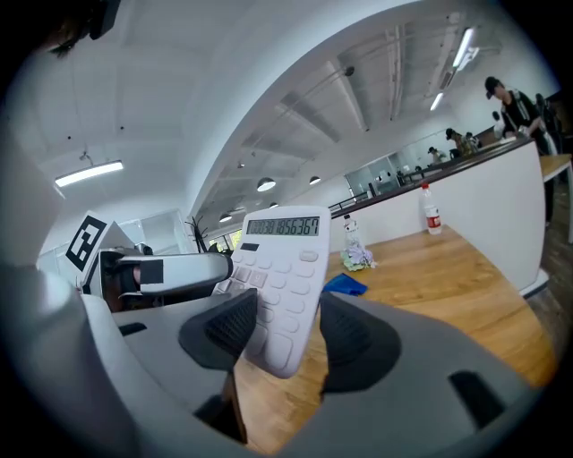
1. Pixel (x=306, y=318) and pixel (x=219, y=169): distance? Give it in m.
2.07 m.
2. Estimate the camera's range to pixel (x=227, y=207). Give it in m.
5.55 m.
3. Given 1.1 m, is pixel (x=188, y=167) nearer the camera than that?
No.
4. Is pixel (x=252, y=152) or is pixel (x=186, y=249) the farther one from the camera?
Pixel (x=252, y=152).
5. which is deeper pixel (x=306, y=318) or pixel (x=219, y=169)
Pixel (x=219, y=169).
